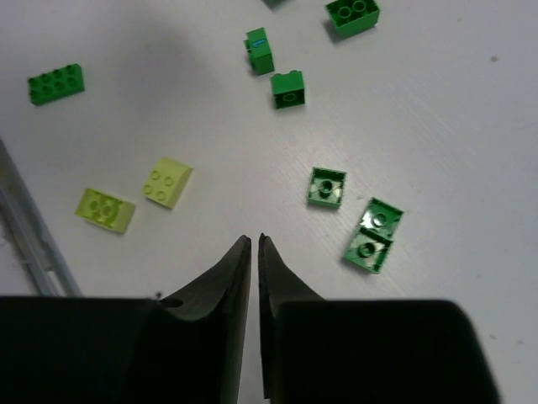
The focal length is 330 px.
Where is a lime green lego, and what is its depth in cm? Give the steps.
Position in the image: (165, 184)
Endpoints: (156, 201), (177, 161)
Apparent size = √((177 − 156)² + (201 − 161)²) = 45 px
Physical size ≈ 4.5 cm
Depth = focal length × physical size ÷ apparent size = 330 × 4.5 ÷ 45 = 33.0 cm
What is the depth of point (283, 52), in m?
0.360
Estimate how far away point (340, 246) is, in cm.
31.3
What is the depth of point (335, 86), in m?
0.345
